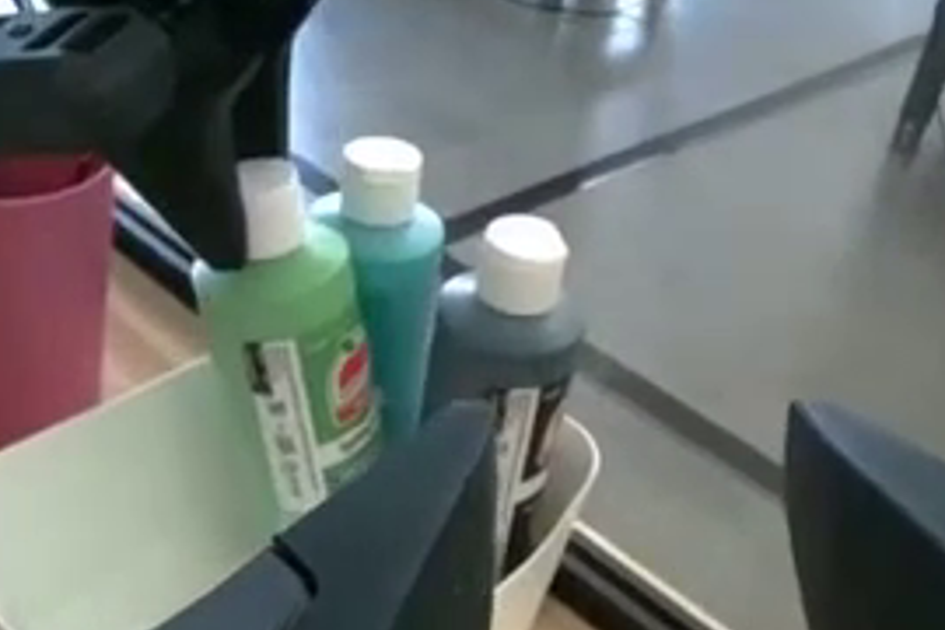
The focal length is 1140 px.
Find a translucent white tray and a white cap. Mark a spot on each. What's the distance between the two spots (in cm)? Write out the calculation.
Translucent white tray: pixel (92, 523), depth ≈ 40.2 cm
White cap: pixel (519, 257), depth ≈ 35.8 cm
Offset in the image plane ≈ 18.0 cm
Depth offset = 40.2 - 35.8 = 4.4 cm
Distance = sqrt(offset in the image plane^2 + depth offset^2) = sqrt(18.0^2 + 4.4^2) = 18.5 cm
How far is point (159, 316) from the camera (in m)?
0.57
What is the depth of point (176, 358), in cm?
54.2
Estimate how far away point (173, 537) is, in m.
0.44
